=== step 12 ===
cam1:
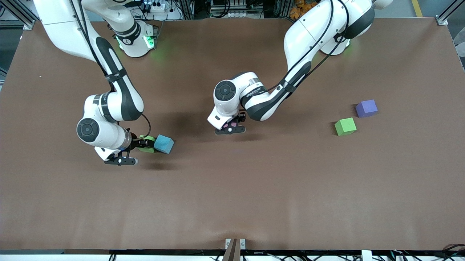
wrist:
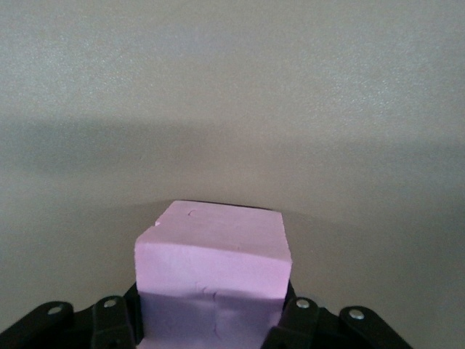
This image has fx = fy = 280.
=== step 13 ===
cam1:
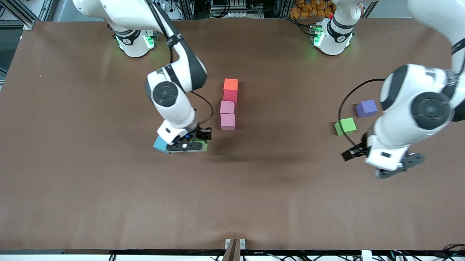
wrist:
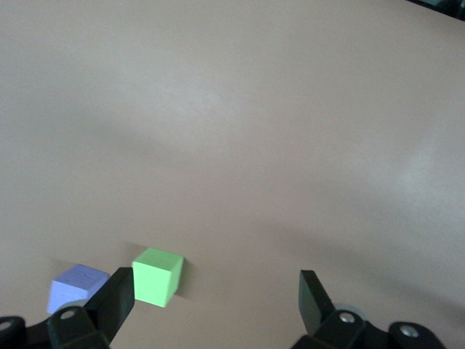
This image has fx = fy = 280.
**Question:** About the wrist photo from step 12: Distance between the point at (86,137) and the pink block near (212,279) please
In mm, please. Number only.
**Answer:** 113

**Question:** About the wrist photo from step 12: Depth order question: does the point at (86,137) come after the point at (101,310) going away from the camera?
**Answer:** yes

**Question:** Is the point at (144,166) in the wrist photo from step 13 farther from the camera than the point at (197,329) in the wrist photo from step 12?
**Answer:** yes

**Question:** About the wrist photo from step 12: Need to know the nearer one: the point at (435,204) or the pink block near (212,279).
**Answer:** pink block near (212,279)

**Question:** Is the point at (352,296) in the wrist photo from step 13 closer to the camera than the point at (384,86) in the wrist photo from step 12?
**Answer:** no

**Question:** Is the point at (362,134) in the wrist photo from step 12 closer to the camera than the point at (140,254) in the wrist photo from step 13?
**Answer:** yes

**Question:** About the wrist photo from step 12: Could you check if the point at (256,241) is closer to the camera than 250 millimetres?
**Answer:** yes

